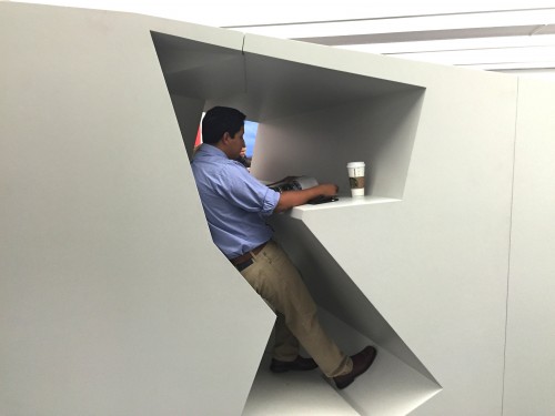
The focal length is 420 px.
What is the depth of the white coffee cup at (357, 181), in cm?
192.9
